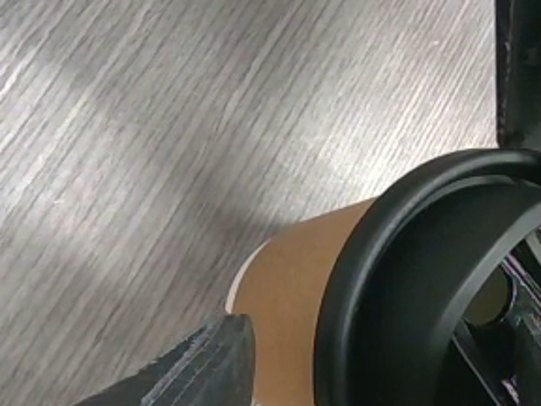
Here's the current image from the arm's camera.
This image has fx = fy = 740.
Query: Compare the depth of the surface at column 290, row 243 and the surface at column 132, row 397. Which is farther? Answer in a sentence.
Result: The surface at column 290, row 243 lies farther out.
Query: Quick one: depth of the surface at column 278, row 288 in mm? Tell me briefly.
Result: 186 mm.
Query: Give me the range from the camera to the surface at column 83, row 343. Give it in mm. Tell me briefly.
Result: 212 mm, roughly.
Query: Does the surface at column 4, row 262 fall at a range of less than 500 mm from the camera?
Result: Yes.
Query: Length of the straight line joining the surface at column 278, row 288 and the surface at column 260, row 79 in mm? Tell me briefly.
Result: Looks like 80 mm.
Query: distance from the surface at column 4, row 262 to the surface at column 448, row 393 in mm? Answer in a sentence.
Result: I get 127 mm.
